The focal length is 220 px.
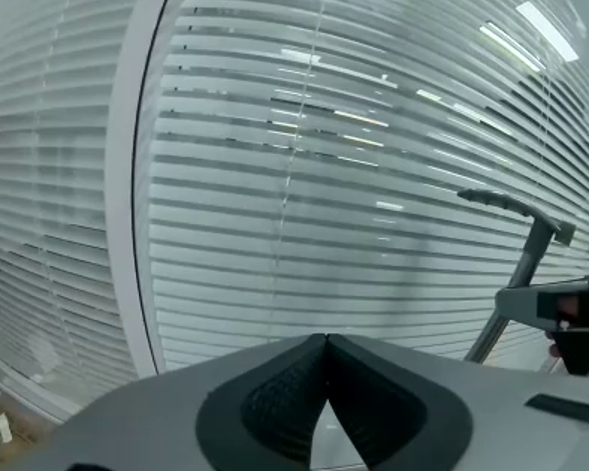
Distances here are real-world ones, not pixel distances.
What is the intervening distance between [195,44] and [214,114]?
0.287ft

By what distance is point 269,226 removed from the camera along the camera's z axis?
277 mm

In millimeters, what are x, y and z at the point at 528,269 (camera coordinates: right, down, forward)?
(232, 39, 155)

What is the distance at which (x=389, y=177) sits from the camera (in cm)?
25.3

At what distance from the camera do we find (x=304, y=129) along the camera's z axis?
233 millimetres

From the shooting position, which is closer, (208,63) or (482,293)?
(208,63)

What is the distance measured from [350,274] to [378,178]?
5.40 inches

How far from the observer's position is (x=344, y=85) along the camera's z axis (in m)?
0.213

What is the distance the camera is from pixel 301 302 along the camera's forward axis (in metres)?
0.322

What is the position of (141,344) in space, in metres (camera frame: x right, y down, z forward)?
(-0.267, 0.187, 0.343)

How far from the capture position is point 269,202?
0.266m

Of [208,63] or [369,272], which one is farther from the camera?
[369,272]

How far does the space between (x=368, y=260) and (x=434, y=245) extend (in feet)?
0.345

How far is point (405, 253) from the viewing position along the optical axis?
296mm

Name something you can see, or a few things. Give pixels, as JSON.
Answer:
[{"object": "pole", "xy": [519, 277]}]

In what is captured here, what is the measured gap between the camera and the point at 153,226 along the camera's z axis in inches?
10.68

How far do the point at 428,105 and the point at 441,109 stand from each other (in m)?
0.020

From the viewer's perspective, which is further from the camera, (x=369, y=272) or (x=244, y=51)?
(x=369, y=272)
